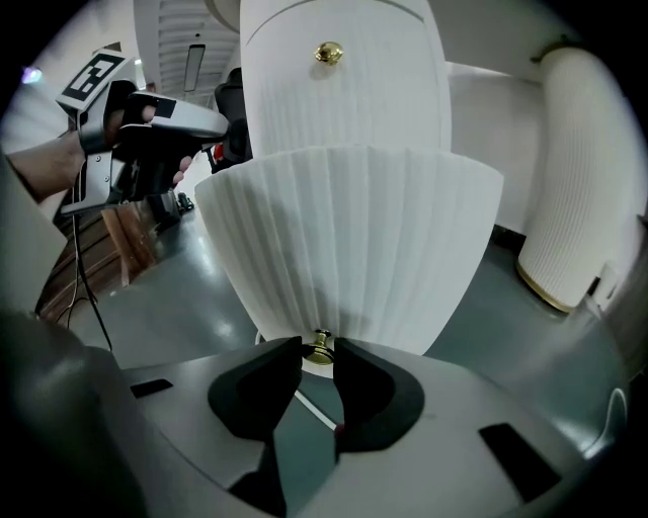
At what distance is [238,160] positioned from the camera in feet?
2.901
